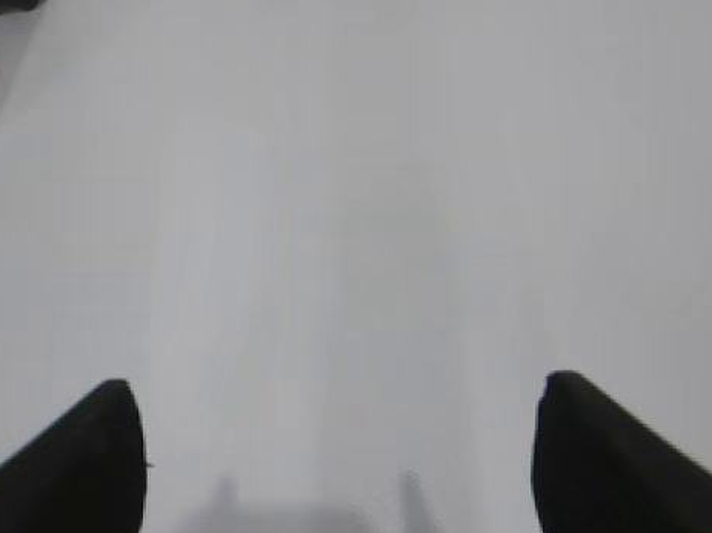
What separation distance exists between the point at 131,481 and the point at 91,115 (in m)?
0.332

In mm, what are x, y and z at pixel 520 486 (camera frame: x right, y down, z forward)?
(62, 83, 286)

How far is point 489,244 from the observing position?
0.353 metres

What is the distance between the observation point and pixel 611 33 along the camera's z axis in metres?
0.443

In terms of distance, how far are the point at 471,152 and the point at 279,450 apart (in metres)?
0.184

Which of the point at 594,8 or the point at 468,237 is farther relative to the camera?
the point at 594,8

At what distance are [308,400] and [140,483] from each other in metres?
0.191

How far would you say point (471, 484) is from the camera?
0.939ft

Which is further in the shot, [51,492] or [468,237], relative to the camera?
[468,237]

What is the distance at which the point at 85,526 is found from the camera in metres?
0.097

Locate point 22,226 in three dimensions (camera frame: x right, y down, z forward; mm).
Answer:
(-159, -19, 362)

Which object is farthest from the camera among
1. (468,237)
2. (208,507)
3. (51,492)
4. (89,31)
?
(89,31)

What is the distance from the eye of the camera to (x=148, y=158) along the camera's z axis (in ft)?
1.270

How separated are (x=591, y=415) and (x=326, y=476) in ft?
0.662

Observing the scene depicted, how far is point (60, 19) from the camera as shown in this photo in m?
0.457

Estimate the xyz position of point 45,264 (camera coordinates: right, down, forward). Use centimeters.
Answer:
(-14.3, -0.1, 34.8)

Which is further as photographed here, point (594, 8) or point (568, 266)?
point (594, 8)

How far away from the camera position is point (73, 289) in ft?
1.116

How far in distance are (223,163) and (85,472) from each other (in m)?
0.301

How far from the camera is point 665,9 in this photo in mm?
456

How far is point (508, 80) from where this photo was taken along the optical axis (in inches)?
16.56

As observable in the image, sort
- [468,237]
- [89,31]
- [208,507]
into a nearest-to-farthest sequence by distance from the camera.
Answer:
[208,507]
[468,237]
[89,31]

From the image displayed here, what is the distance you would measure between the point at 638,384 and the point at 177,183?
9.19 inches
